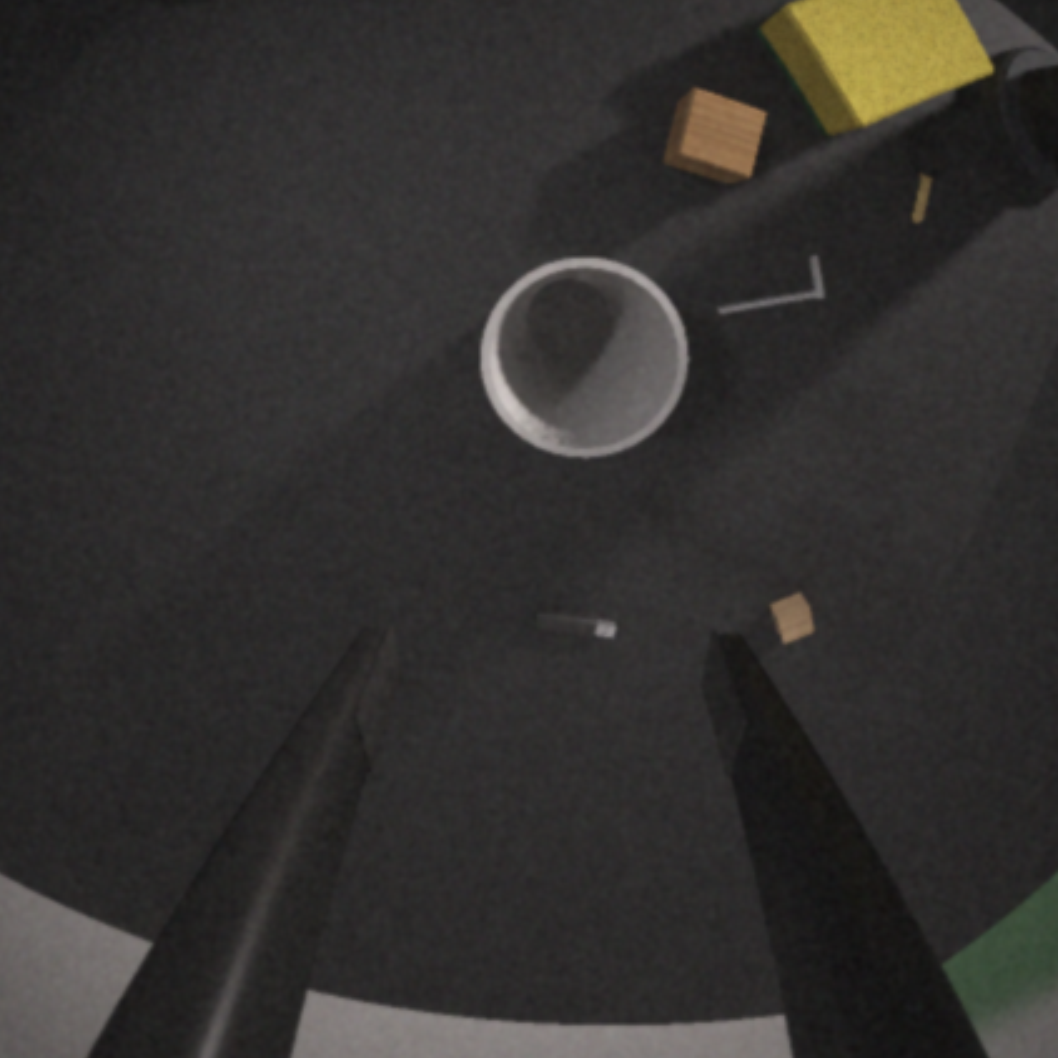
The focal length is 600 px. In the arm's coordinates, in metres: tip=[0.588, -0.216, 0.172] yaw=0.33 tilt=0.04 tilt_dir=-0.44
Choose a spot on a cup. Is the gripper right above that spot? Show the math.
Cup: at (585, 357)
Where the gripper would land: (542, 399)
Error right in the picture ≈ 0.021 m
Error up in the picture ≈ 0.024 m
Picture right, in the arm's axes = (cos(yaw), sin(yaw)) = (cos(0.33), sin(0.33)) = (0.946, 0.324)
Picture up, in the arm's axes = (-sin(yaw), cos(yaw)) = (-0.324, 0.946)
Move = error right × picture right + error up × picture up = 0.021 × (0.946, 0.324) + 0.024 × (-0.324, 0.946) = (0.012, 0.030) m
Target = tip + move = (0.588, -0.216) + (0.012, 0.030) = (0.600, -0.186) m
Distance to move = √(0.012² + 0.030²) = 0.032 m
Lined up (within 0.02 m)? 0.032 ≥ 0.02, so no
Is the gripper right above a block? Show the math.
Block: at (790, 618)
Where the gripper would land: (542, 399)
Error right in the picture ≈ 0.157 m
Error up in the picture ≈ -0.128 m
Picture right, in the arm's axes = (cos(yaw), sin(yaw)) = (cos(0.33), sin(0.33)) = (0.946, 0.324)
Picture up, in the arm's axes = (-sin(yaw), cos(yaw)) = (-0.324, 0.946)
Move = error right × picture right + error up × picture up = 0.157 × (0.946, 0.324) + (-0.128) × (-0.324, 0.946) = (0.190, -0.070) m
Target = tip + move = (0.588, -0.216) + (0.190, -0.070) = (0.778, -0.286) m
Distance to move = √(0.190² + (-0.070)²) = 0.202 m
Lined up (within 0.02 m)? 0.202 ≥ 0.02, so no
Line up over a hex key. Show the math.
Hex key: at (780, 299)
Where the gripper would land: (542, 399)
Error right in the picture ≈ 0.121 m
Error up in the picture ≈ 0.061 m
Picture right, in the arm's axes = (cos(yaw), sin(yaw)) = (cos(0.33), sin(0.33)) = (0.946, 0.324)
Picture up, in the arm's axes = (-sin(yaw), cos(yaw)) = (-0.324, 0.946)
Move = error right × picture right + error up × picture up = 0.121 × (0.946, 0.324) + 0.061 × (-0.324, 0.946) = (0.095, 0.097) m
Target = tip + move = (0.588, -0.216) + (0.095, 0.097) = (0.683, -0.119) m
Distance to move = √(0.095² + 0.097²) = 0.136 m
Lined up before the move (within 0.02 m)? 0.136 ≥ 0.02, so no
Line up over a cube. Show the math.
Cube: at (713, 136)
Where the gripper would land: (542, 399)
Error right in the picture ≈ 0.073 m
Error up in the picture ≈ 0.136 m
Picture right, in the arm's axes = (cos(yaw), sin(yaw)) = (cos(0.33), sin(0.33)) = (0.946, 0.324)
Picture up, in the arm's axes = (-sin(yaw), cos(yaw)) = (-0.324, 0.946)
Move = error right × picture right + error up × picture up = 0.073 × (0.946, 0.324) + 0.136 × (-0.324, 0.946) = (0.025, 0.152) m
Target = tip + move = (0.588, -0.216) + (0.025, 0.152) = (0.613, -0.064) m
Distance to move = √(0.025² + 0.152²) = 0.154 m
Lined up before the move (within 0.02 m)? 0.154 ≥ 0.02, so no
